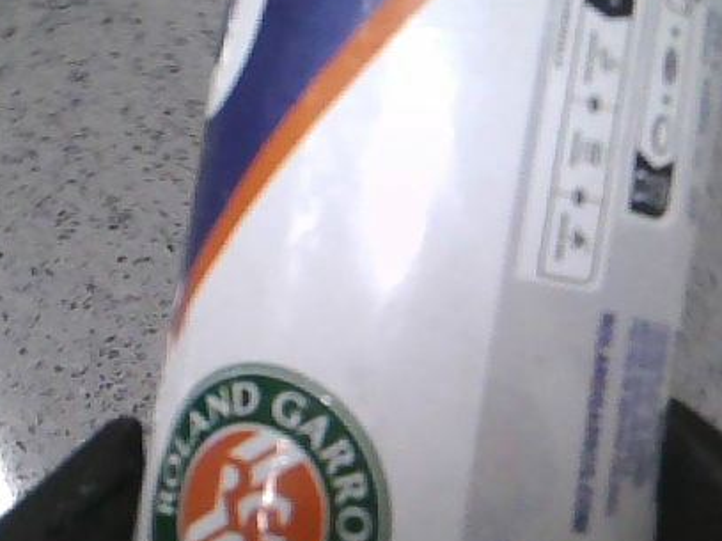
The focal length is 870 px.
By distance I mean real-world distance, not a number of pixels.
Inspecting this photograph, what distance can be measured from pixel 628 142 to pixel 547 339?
2.6 centimetres

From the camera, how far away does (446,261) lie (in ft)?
0.317

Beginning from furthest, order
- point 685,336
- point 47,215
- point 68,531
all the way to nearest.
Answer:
point 685,336 > point 47,215 > point 68,531

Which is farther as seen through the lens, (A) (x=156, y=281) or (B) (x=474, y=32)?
(A) (x=156, y=281)

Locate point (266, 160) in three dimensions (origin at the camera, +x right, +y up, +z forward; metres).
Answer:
(-0.011, 0.012, 0.098)

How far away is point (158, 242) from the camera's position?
0.898 ft

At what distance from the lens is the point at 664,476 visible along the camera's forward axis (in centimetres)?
10.5

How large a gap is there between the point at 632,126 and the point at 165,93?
0.209 m

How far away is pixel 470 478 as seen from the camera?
0.098 m

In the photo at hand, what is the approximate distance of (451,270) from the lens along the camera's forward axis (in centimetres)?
9.7

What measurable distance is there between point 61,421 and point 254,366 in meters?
0.180

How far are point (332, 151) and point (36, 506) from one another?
0.158 feet

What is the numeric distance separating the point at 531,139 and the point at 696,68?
2.8 cm

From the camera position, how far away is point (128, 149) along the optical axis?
0.278 metres

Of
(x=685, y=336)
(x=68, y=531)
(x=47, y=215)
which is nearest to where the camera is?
(x=68, y=531)

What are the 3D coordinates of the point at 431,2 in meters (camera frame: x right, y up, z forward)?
(0.008, 0.029, 0.094)

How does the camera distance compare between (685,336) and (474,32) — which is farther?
(685,336)

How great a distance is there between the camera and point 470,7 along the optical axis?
0.094 meters

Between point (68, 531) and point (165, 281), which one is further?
point (165, 281)

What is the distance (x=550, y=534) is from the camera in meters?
0.103

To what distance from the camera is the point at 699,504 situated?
0.096 m

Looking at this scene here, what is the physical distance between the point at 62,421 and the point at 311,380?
0.184 metres

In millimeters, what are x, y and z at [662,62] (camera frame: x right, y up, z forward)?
(37, 25, 105)
